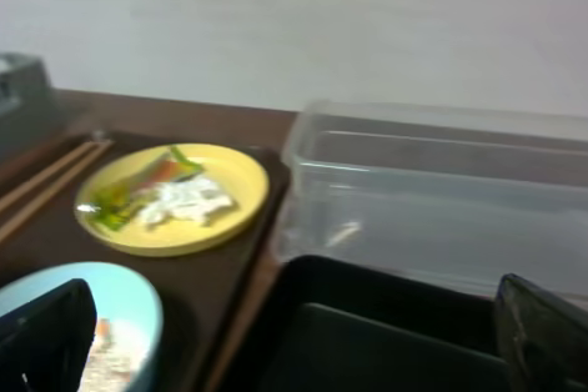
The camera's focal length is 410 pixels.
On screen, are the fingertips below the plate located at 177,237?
Yes.
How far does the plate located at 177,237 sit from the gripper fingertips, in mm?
Something like 289 millimeters.
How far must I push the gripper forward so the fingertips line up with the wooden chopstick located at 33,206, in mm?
281 millimeters ahead.
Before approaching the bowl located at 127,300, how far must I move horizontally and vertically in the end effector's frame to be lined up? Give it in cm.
Move 10.9 centimeters left and 12.7 centimeters down.
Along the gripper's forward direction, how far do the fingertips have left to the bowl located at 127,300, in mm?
I'd say 140 millimeters.
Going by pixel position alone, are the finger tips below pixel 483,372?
No.
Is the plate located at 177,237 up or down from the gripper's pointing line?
Move down.
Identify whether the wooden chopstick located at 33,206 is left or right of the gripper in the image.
Left for the wooden chopstick located at 33,206.
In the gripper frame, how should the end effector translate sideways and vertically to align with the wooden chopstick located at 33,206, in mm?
It's 259 millimeters left and 137 millimeters down.
